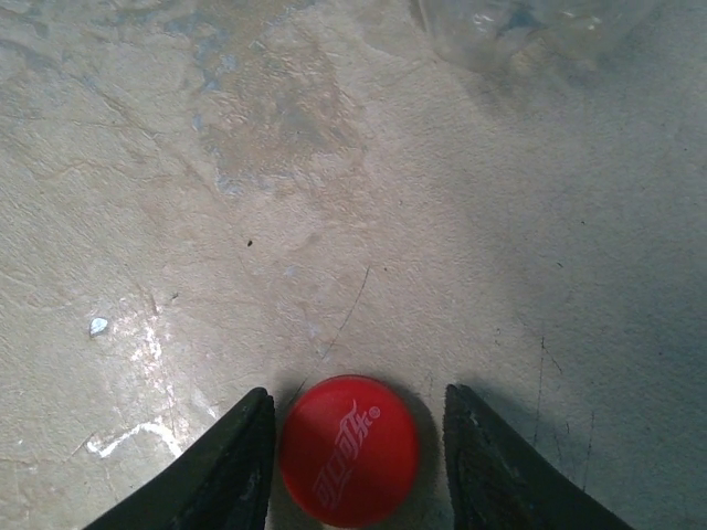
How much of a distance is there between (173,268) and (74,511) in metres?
0.059

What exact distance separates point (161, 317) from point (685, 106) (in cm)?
14.8

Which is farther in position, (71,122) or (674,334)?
(71,122)

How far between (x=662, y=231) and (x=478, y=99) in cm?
5.8

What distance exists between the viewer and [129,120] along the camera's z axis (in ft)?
0.398

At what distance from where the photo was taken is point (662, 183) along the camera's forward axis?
0.110 metres

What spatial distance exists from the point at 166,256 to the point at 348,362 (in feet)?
0.177

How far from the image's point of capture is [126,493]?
98 millimetres

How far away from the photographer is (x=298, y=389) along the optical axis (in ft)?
0.333

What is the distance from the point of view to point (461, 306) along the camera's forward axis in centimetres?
10.5

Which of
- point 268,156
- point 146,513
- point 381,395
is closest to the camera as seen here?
point 146,513

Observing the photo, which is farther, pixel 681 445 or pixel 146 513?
pixel 681 445

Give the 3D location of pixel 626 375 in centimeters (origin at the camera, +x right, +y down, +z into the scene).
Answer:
(6.3, 2.6, 9.9)

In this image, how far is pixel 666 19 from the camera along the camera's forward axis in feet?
0.400

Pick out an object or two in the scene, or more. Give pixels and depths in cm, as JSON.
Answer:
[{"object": "sandy table", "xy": [365, 199], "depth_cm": 11.3}]

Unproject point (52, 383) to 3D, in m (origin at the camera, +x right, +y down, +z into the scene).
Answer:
(-0.073, 0.030, 0.104)

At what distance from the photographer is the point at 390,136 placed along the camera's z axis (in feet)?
0.383

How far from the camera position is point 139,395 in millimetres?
103
